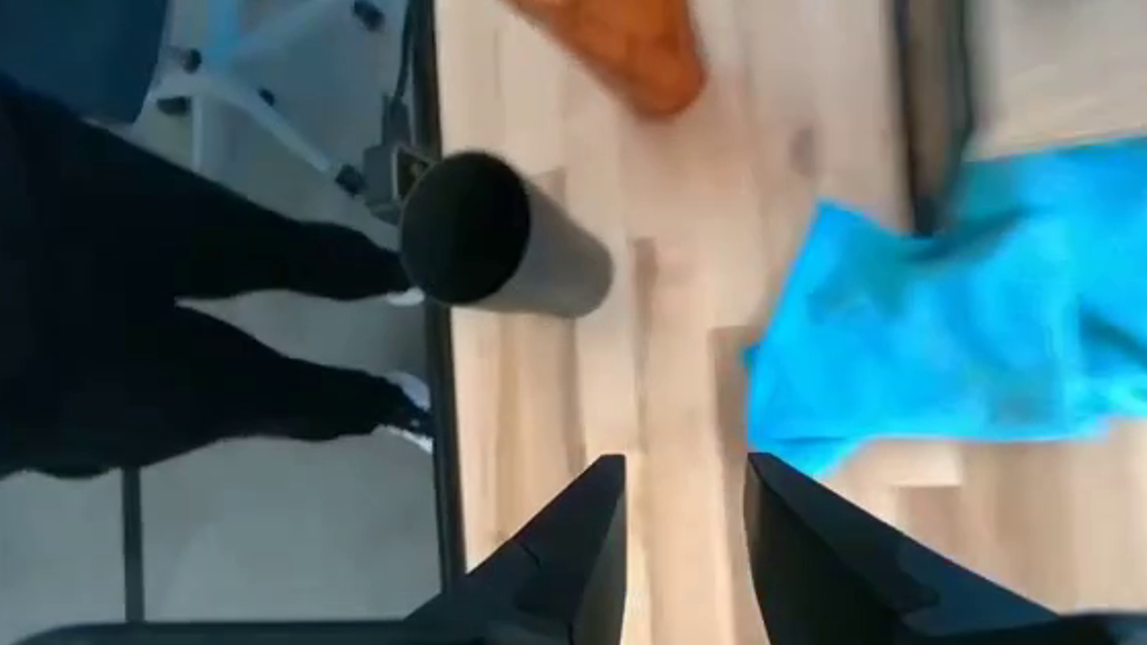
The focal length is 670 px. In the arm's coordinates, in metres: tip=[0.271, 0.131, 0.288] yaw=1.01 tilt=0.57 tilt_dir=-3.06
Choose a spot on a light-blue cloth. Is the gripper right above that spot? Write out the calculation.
Light-blue cloth: at (1023, 326)
Going straight down, the gripper lands at: (828, 442)
Gap right in the image ≈ 0.095 m
Gap up in the image ≈ 0.059 m
Image right, in the arm's axes = (cos(yaw), sin(yaw)) = (cos(1.01), sin(1.01)) = (0.532, 0.847)
Image up, in the arm's axes = (-sin(yaw), cos(yaw)) = (-0.847, 0.532)
Move = gap right * image right + gap up * image up = 0.095 * (0.532, 0.847) + 0.059 * (-0.847, 0.532) = (0.001, 0.112) m
New position = tip + move = (0.271, 0.131) + (0.001, 0.112) = (0.272, 0.243) m
Distance to move = sqrt(0.001^2 + 0.112^2) = 0.112 m
Lined up (within 0.02 m)? 0.112 >= 0.02, so no
